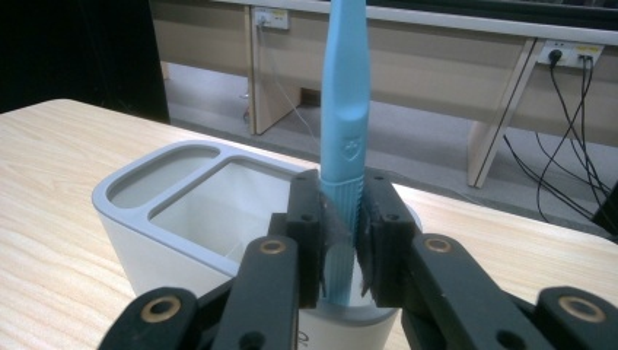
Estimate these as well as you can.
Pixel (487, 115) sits 1.3 metres from the camera.
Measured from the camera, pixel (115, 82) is 1.3 metres away.
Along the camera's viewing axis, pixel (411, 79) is 1.3 metres out.
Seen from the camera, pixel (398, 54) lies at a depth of 1.3 metres.
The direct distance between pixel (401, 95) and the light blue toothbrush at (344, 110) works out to 1.4 metres.
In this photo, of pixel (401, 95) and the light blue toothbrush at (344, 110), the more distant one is pixel (401, 95).
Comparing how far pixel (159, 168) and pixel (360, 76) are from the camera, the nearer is pixel (360, 76).
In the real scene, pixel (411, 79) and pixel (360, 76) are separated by 1.4 metres, point to point.
